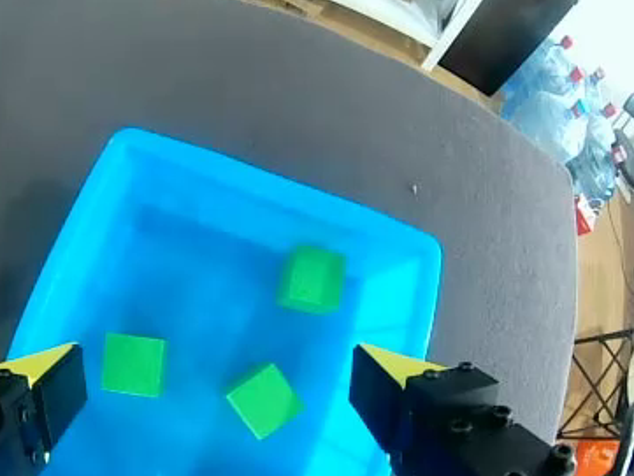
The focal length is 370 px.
**Distance of the surface at (367, 450) from the lens?**
15.4 centimetres

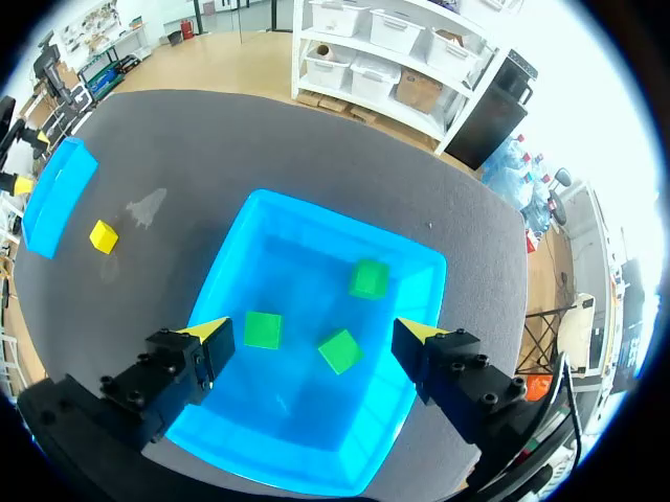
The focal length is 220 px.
**Distance of the surface at (326, 54) from the lens?**
89.5 centimetres

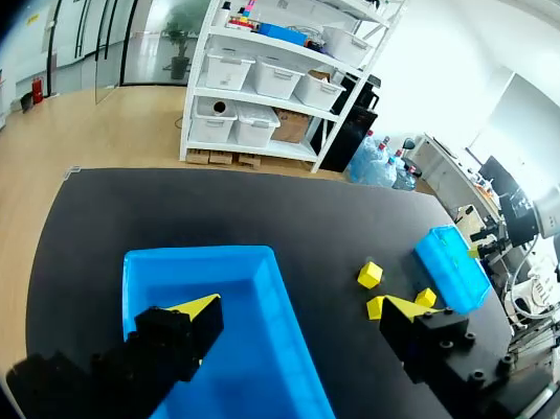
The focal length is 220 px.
**Distance of the surface at (399, 191) from the lens?**
65.6 centimetres

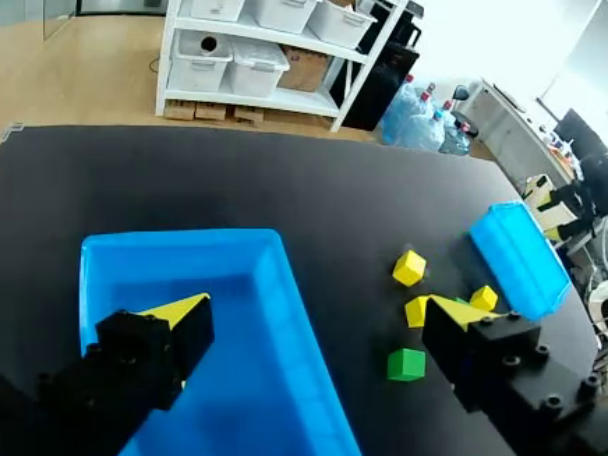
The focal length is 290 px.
**Distance of the surface at (518, 156) from the lens?**
248.7 centimetres

